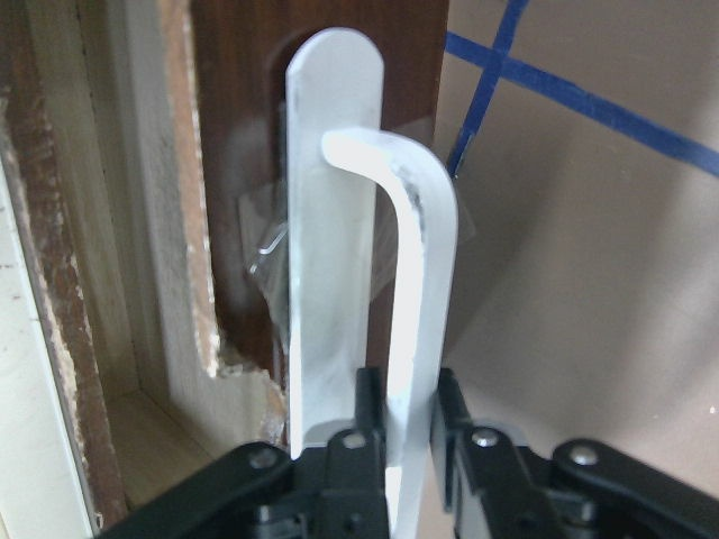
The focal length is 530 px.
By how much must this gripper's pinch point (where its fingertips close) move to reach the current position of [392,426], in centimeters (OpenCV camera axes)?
(-0.5, 0.1, -2.6)

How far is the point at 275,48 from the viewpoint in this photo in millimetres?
106

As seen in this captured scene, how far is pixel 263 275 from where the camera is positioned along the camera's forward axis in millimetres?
125

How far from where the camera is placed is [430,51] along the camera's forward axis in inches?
5.54

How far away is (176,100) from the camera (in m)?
0.102

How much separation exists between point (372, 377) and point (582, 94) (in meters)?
0.170

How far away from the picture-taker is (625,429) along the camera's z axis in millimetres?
270

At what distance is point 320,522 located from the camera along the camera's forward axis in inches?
3.12

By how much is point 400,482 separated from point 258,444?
0.154ft

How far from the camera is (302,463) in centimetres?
10.5

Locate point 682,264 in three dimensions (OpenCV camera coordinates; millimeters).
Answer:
(137, -1, 229)

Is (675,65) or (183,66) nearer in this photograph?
(183,66)

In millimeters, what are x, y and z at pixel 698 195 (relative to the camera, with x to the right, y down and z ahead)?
(137, -30, 217)

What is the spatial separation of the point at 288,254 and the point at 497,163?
0.179 meters

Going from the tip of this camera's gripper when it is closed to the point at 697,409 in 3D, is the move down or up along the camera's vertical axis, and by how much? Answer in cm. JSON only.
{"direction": "down", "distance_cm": 2.7}

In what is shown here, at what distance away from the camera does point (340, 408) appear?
0.518 ft

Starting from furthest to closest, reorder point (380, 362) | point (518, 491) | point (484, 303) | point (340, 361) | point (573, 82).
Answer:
point (484, 303) → point (573, 82) → point (380, 362) → point (340, 361) → point (518, 491)

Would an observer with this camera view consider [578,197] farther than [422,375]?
Yes

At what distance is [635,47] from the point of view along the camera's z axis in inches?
8.52

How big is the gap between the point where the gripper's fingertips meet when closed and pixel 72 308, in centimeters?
11.4

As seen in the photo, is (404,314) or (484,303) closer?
(404,314)

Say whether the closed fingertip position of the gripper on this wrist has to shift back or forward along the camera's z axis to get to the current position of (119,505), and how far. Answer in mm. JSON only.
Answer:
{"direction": "forward", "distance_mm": 60}

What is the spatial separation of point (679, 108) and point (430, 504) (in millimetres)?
311

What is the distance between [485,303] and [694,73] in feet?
0.499

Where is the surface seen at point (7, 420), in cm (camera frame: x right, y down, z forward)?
(-12.4, 5.3, 18.0)

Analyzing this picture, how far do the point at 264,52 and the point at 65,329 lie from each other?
125 mm

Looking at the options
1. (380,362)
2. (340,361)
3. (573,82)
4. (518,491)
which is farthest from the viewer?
(573,82)
